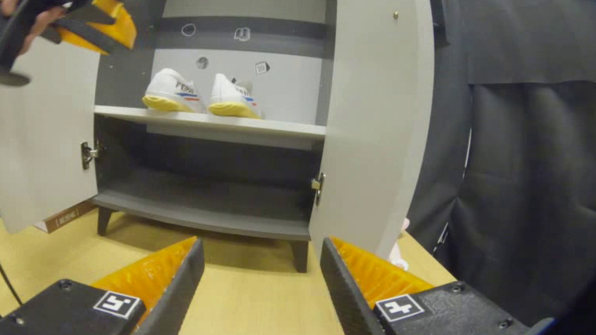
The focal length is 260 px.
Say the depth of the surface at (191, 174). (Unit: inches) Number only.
24.1
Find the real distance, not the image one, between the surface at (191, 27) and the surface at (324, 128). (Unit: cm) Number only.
54.1
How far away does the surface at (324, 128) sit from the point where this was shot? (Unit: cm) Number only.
40.0
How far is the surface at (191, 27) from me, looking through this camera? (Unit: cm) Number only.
57.0
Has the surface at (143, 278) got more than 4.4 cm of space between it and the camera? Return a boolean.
True
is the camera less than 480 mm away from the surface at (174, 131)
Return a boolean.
False
